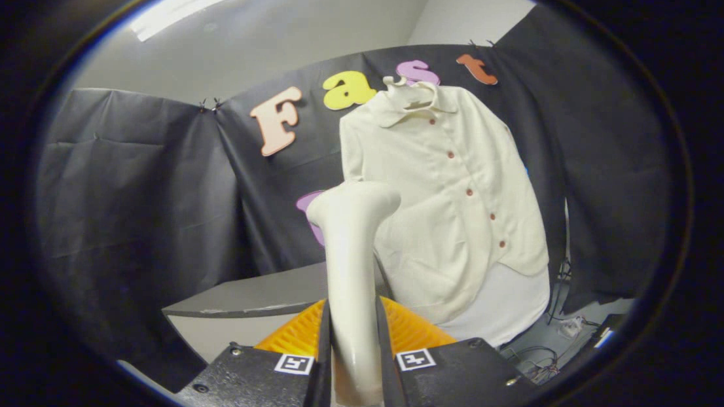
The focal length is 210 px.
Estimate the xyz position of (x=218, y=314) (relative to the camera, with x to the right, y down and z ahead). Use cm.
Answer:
(-26.1, 23.2, 27.6)

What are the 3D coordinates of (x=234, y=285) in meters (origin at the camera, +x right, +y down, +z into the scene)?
(-0.362, 0.267, 0.491)

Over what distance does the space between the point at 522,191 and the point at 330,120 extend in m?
0.743

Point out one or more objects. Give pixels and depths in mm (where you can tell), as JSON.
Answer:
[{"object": "booth wall", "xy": [127, 194]}, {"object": "garment steamer", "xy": [350, 279], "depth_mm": 131}, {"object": "hanger", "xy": [412, 93]}, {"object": "ceiling light", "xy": [203, 1]}, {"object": "pale sheet", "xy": [508, 305], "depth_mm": 346}, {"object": "table", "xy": [245, 296]}]

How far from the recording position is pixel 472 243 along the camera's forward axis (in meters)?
0.401

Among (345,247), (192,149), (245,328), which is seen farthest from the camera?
(192,149)

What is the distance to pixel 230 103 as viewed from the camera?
2.792 ft

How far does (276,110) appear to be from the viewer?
0.820 m

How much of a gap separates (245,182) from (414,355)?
902mm

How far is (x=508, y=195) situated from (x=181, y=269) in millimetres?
949

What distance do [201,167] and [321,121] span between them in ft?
1.763

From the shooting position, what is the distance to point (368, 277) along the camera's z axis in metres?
0.136

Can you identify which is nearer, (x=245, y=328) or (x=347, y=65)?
(x=245, y=328)

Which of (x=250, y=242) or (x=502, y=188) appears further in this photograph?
(x=250, y=242)

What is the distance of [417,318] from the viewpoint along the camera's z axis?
0.345ft

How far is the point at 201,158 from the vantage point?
68.5cm

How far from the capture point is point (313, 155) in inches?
31.60

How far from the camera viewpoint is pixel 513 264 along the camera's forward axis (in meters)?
0.381
